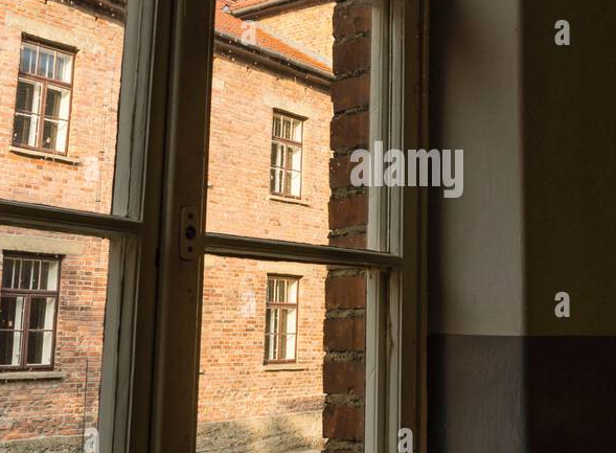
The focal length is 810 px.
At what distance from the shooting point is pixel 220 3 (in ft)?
4.37

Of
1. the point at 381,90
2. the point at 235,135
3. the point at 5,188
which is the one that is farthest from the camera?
the point at 381,90

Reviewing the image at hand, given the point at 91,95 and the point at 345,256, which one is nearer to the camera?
the point at 91,95

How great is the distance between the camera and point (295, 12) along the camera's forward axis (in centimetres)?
158

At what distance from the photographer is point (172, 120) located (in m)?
1.22

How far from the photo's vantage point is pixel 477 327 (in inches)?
64.2

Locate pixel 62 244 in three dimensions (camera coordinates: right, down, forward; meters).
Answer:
(-0.33, 0.02, 1.13)

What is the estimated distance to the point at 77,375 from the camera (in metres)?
1.12

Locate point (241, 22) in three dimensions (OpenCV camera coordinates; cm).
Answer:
(-11, -34, 138)

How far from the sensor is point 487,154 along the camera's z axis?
1676 millimetres

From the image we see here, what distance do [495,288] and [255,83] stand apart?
0.64 metres

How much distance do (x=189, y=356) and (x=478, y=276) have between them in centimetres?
69

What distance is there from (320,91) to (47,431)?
0.90 metres

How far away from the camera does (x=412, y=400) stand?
1.62 metres

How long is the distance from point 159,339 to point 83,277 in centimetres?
14

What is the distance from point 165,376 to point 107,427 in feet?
0.33

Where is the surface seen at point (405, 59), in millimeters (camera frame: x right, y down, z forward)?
(210, -358, 1706)

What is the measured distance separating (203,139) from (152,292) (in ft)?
0.82

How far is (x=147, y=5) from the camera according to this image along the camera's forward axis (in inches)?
48.7

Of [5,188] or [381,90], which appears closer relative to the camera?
[5,188]

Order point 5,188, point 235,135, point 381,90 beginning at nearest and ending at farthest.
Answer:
1. point 5,188
2. point 235,135
3. point 381,90

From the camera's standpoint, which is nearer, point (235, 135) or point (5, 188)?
point (5, 188)

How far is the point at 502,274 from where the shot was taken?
1.62 meters
